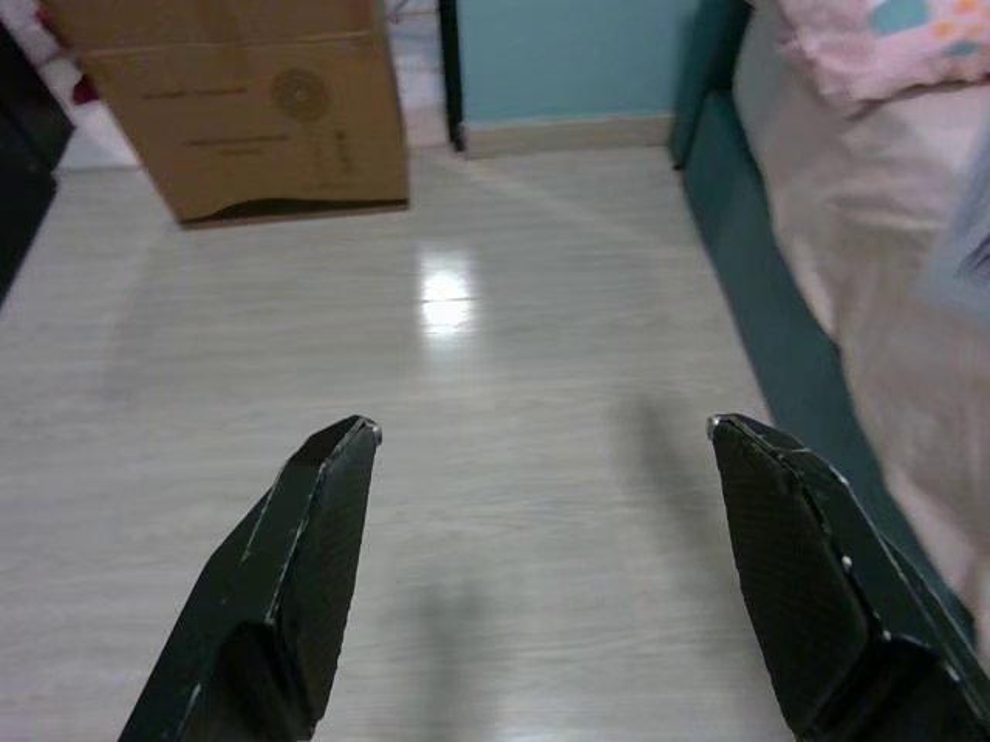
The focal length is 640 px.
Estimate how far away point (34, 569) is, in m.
0.834
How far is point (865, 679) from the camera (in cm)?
6.9
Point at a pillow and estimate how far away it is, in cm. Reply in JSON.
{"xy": [863, 50], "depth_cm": 62.5}
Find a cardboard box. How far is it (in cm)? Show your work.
Pixel: (256, 107)
Endpoints: (113, 112), (399, 112)
Apparent span = 399 - 113 = 286 px
Real span: about 41.7 cm
Depth = focal length * real span / apparent span = 640 * 41.7 / 286 = 93.3 cm
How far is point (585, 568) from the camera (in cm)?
82.0
